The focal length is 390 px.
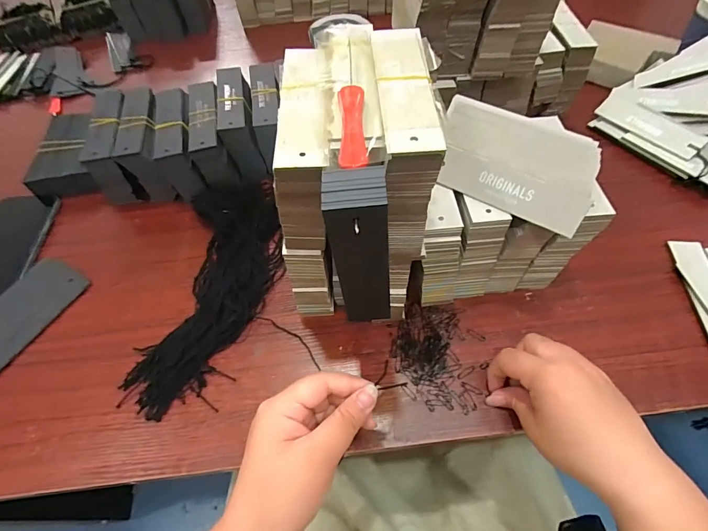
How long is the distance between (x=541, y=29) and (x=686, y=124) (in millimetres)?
241

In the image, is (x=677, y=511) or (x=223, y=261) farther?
(x=223, y=261)

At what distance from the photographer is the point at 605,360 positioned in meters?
0.355

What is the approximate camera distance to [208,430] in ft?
1.119

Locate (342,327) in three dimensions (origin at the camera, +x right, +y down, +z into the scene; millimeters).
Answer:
(-12, 61, 381)

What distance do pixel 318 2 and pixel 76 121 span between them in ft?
1.496

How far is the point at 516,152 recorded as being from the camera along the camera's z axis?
0.314m

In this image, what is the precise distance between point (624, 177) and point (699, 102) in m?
0.116

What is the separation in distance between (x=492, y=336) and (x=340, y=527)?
26.3 cm

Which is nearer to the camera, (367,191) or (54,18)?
(367,191)

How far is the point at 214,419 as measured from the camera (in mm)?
345

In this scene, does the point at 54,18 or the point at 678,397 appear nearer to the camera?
the point at 678,397

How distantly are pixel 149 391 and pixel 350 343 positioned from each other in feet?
0.608

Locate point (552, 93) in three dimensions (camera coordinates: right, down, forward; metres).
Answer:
(0.246, -0.213, 0.483)

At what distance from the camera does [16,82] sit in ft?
2.083

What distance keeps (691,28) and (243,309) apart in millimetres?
746

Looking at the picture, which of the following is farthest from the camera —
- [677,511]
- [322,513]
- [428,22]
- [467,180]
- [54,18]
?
[54,18]

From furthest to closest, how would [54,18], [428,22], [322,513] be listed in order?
[54,18], [322,513], [428,22]

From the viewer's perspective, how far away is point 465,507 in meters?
0.442

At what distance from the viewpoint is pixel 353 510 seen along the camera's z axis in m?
0.406

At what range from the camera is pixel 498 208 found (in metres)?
0.317

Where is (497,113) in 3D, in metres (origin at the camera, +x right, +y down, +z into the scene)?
(0.130, -0.138, 0.355)

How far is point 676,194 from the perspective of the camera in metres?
0.459
